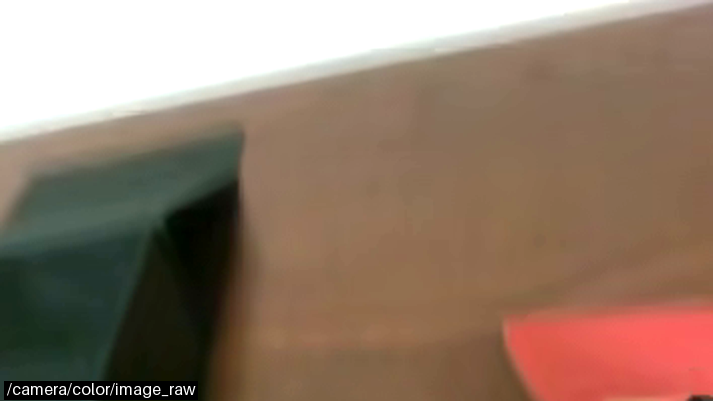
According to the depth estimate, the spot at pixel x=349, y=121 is five hundred twenty-three millimetres from the camera.
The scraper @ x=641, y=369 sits two hundred seventy-seven millimetres from the camera.
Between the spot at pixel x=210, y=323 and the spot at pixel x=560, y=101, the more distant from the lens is the spot at pixel x=560, y=101.
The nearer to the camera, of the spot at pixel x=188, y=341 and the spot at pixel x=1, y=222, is the spot at pixel x=188, y=341.
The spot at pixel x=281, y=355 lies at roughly three hundred thirty-four millimetres from the camera.
